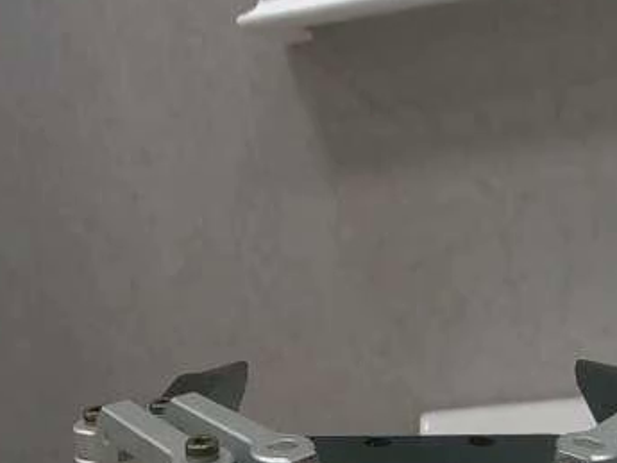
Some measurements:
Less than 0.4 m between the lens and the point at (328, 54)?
yes
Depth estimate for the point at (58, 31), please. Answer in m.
about 0.236 m
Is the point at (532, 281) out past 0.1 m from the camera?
yes
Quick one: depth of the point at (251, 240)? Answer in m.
about 0.237 m
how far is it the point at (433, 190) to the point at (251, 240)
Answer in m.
about 0.063 m
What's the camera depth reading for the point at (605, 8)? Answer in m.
about 0.202 m
